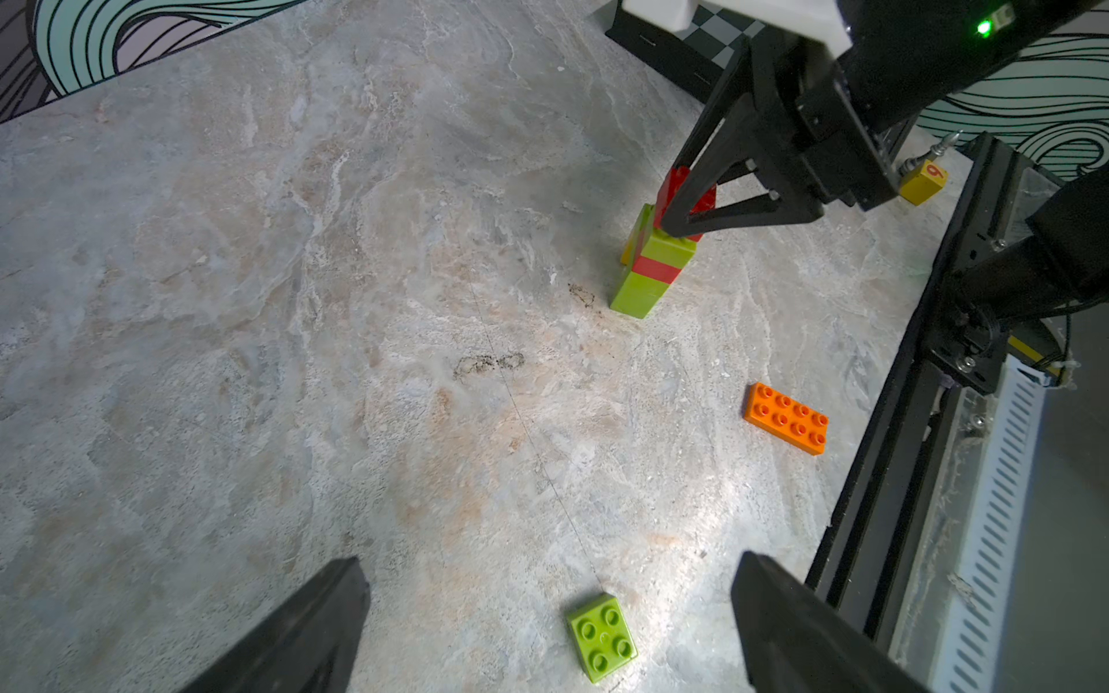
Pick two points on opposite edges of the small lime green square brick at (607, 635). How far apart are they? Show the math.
Actual span ≈ 3.4 cm
Edge pixels: (577, 647), (628, 627)
Span in the image = √((628 − 577)² + (647 − 627)²) = 55 px
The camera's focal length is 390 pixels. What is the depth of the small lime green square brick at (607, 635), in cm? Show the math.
Distance from the camera = focal length × actual span / span in the image = 390 × 3.4 / 55 = 24.1 cm
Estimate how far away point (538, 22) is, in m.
0.482
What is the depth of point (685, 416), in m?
0.313
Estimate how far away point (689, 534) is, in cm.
28.1
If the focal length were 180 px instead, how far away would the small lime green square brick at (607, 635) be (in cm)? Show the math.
Distance from the camera = focal length × actual span / span in the image = 180 × 3.4 / 55 = 11.1 cm
